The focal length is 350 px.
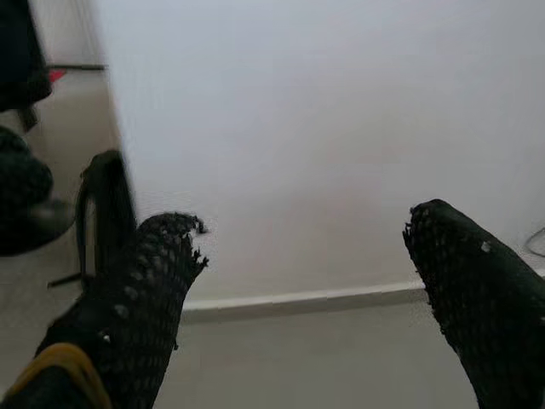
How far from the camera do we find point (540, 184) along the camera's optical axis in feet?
2.88

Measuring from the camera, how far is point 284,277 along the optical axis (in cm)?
87.7

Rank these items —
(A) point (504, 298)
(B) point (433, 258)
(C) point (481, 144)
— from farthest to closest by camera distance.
(C) point (481, 144)
(B) point (433, 258)
(A) point (504, 298)

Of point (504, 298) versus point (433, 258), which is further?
point (433, 258)

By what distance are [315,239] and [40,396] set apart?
743 millimetres

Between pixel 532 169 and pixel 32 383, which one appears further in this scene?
pixel 532 169

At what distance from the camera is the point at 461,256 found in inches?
3.05

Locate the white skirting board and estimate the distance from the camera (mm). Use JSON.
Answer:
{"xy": [298, 300], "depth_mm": 945}

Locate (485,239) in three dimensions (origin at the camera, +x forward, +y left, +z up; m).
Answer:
(0.078, -0.049, -0.009)

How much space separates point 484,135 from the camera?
77.7 centimetres

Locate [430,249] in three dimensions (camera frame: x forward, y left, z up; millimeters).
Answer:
(90, -41, -13)

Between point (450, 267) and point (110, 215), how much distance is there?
2.895 ft

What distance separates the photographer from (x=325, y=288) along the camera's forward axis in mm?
934

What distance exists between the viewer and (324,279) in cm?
90.8

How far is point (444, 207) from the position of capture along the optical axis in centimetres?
9.7

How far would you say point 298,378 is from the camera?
2.815ft

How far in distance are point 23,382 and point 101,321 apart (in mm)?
26

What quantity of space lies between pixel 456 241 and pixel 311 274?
2.729 feet
